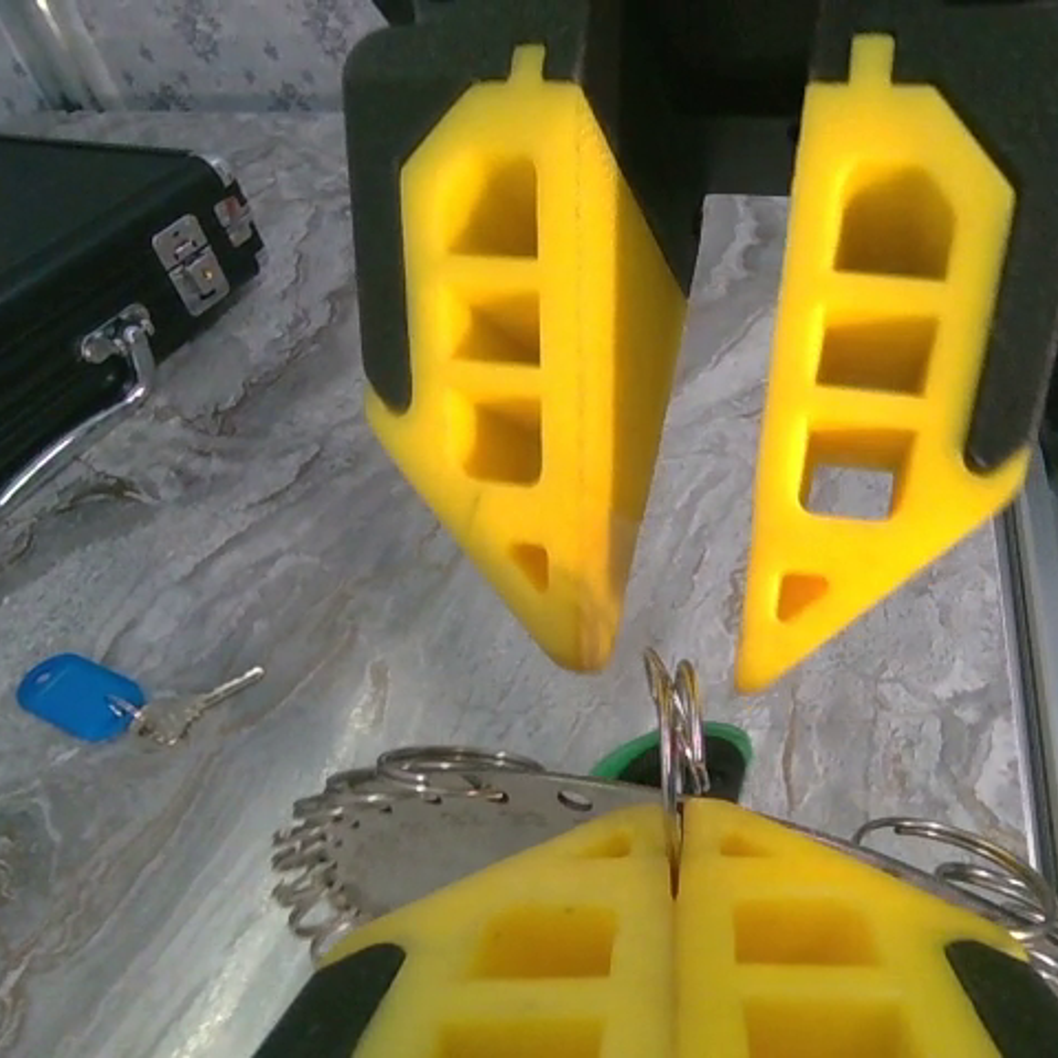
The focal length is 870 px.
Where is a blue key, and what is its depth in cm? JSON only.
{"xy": [69, 693], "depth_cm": 27.6}
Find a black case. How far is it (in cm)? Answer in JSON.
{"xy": [89, 254], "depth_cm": 35.8}
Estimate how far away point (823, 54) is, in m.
0.07
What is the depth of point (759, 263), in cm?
44.2
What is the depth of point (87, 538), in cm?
33.2
